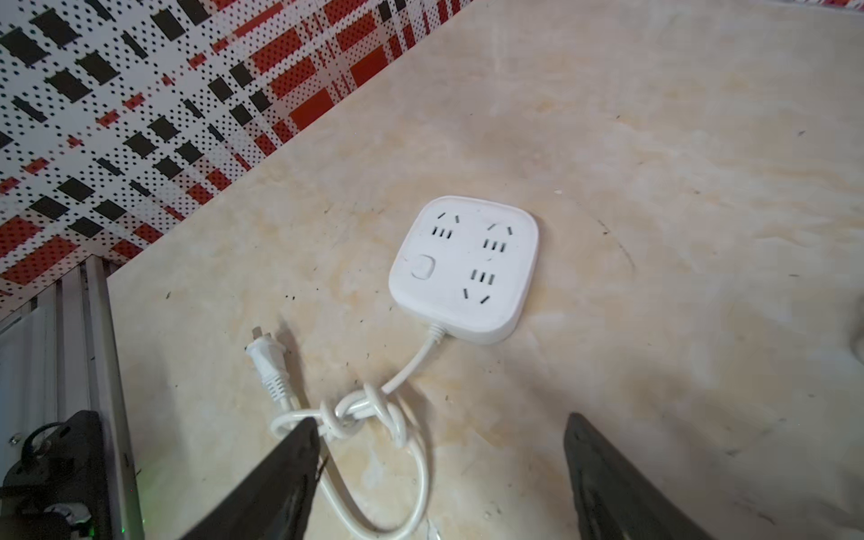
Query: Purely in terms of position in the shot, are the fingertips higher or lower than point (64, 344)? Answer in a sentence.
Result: The fingertips are lower in the shot.
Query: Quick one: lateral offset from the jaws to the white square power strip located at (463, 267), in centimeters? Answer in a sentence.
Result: For the fingers to line up with the white square power strip located at (463, 267), the hand should shift 2.1 cm right.
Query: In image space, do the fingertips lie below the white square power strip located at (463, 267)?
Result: Yes.
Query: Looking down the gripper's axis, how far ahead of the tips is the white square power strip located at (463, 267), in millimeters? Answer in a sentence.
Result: Depth-wise, along the approach, the white square power strip located at (463, 267) lies in front of the fingers by 129 mm.
